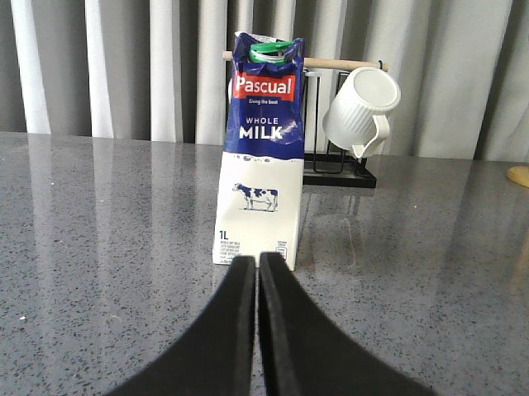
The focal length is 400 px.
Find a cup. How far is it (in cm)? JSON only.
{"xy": [355, 120], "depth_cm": 54.1}
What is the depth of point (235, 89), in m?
0.30
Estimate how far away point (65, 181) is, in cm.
53.4
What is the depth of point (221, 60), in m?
0.70
